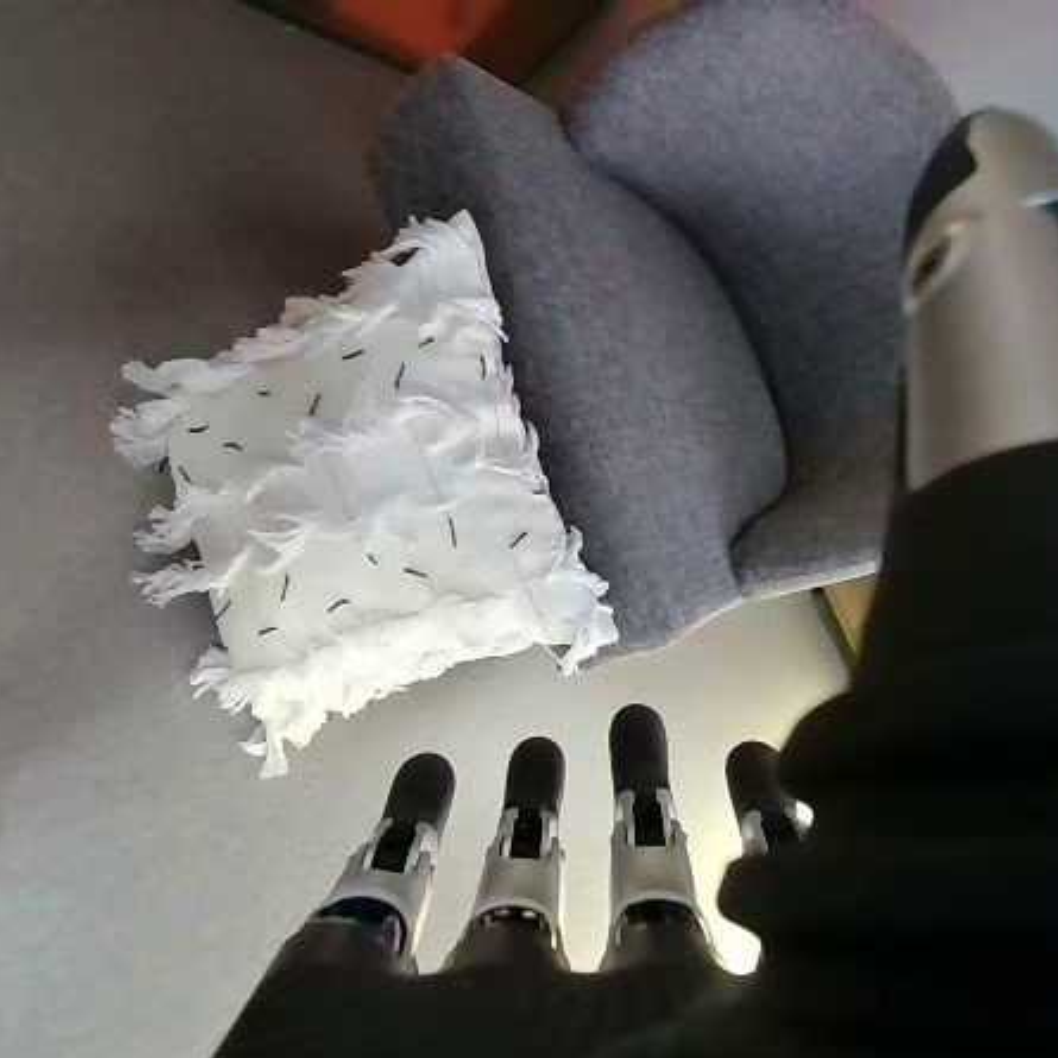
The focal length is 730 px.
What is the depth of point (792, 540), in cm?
83.8
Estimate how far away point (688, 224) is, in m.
1.088
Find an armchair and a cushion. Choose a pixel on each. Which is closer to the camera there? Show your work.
Armchair: at (650, 312), depth ≈ 86.9 cm
Cushion: at (364, 536), depth ≈ 64.6 cm
Comparison: 64.6 < 86.9
Closer: cushion
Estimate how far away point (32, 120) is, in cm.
81.0
